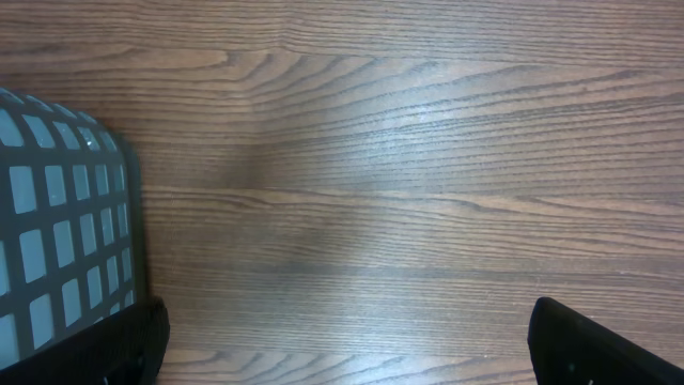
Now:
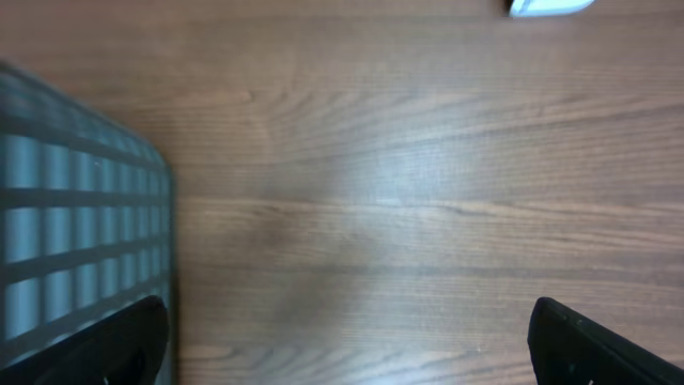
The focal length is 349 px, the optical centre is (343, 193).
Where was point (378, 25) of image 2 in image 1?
out of view
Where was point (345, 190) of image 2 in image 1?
[344, 179]
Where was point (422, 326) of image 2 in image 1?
[426, 331]
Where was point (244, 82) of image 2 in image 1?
[218, 39]
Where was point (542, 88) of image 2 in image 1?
[590, 58]
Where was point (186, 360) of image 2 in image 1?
[164, 364]
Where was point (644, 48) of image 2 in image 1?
out of view
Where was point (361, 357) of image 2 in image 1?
[358, 362]
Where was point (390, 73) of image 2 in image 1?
[404, 32]
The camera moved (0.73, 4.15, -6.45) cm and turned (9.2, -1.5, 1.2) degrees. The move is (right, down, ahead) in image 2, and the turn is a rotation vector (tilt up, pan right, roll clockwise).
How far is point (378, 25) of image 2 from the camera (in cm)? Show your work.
Match in image 1: out of view, so can't triangulate
Depth by eye ≈ 39.0 cm
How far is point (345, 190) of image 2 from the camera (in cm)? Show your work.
Match in image 1: (344, 179)
Lens distortion: small
Without the rotation = (344, 179) rotated by (-9.2, 1.5, -1.2) degrees = (353, 235)
Disparity in y = 235 - 190 = 45 px
Pixels from centre = 235 - 193 = 42 px
Depth = (focal length · move down - pixels from centre · move ahead) / disparity = (349 · 4.15 - 42 · (-6.45)) / 45 = (1448.35 - (-270.9)) / 45 = 1719.25 / 45 = 38.2 cm
